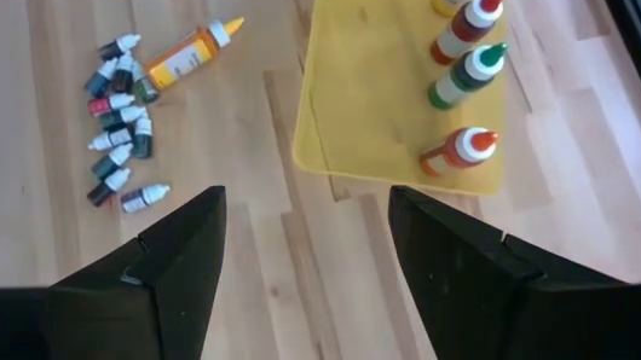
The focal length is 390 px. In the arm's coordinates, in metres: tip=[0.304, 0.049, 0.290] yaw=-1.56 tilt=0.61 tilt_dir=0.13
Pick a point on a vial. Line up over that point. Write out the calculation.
Vial: at (107, 189)
Where the gripper would land: (311, 227)
Gap right in the image ≈ -0.207 m
Gap up in the image ≈ 0.037 m
Image right, in the arm's axes = (cos(yaw), sin(yaw)) = (cos(-1.56), sin(-1.56)) = (0.011, -1.000)
Image up, in the arm's axes = (-sin(yaw), cos(yaw)) = (1.000, 0.011)
Move = gap right × image right + gap up × image up = -0.207 × (0.011, -1.000) + 0.037 × (1.000, 0.011) = (0.035, 0.207) m
Target = tip + move = (0.304, 0.049) + (0.035, 0.207) = (0.339, 0.256) m
Length of the move = √(0.035² + 0.207²) = 0.210 m
Lined up already (within 0.02 m)? 0.210 ≥ 0.02, so no
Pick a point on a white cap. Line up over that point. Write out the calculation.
White cap: at (217, 29)
Where the gripper would land: (311, 227)
Gap right in the image ≈ -0.098 m
Gap up in the image ≈ 0.206 m
Image right, in the arm's axes = (cos(yaw), sin(yaw)) = (cos(-1.56), sin(-1.56)) = (0.011, -1.000)
Image up, in the arm's axes = (-sin(yaw), cos(yaw)) = (1.000, 0.011)
Move = gap right × image right + gap up × image up = -0.098 × (0.011, -1.000) + 0.206 × (1.000, 0.011) = (0.205, 0.100) m
Target = tip + move = (0.304, 0.049) + (0.205, 0.100) = (0.509, 0.149) m
Length of the move = √(0.205² + 0.100²) = 0.228 m
Lined up already (within 0.02 m)? 0.228 ≥ 0.02, so no
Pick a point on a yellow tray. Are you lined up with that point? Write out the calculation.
Yellow tray: at (370, 122)
Where the gripper would land: (311, 227)
Gap right in the image ≈ 0.065 m
Gap up in the image ≈ 0.111 m
Image right, in the arm's axes = (cos(yaw), sin(yaw)) = (cos(-1.56), sin(-1.56)) = (0.011, -1.000)
Image up, in the arm's axes = (-sin(yaw), cos(yaw)) = (1.000, 0.011)
Move = gap right × image right + gap up × image up = 0.065 × (0.011, -1.000) + 0.111 × (1.000, 0.011) = (0.112, -0.064) m
Target = tip + move = (0.304, 0.049) + (0.112, -0.064) = (0.416, -0.015) m
Length of the move = √(0.112² + (-0.064)²) = 0.129 m
Lined up (within 0.02 m)? 0.129 ≥ 0.02, so no
